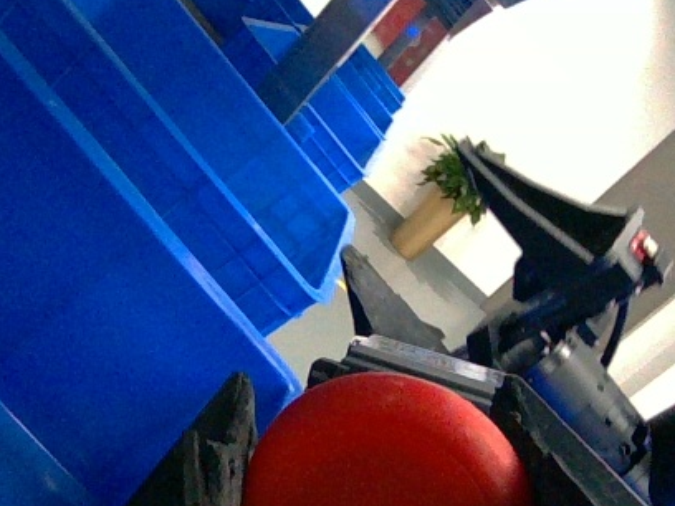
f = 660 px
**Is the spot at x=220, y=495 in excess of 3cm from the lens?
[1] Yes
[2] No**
1

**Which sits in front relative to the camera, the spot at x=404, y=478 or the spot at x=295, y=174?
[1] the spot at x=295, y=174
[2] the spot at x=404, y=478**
2

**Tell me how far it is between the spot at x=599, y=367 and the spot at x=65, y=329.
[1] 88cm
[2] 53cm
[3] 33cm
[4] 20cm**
3

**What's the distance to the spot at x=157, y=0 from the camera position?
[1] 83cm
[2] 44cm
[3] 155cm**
1

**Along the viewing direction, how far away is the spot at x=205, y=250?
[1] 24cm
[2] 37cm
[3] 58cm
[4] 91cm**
3

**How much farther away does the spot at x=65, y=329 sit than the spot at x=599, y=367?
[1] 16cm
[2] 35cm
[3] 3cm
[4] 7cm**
1

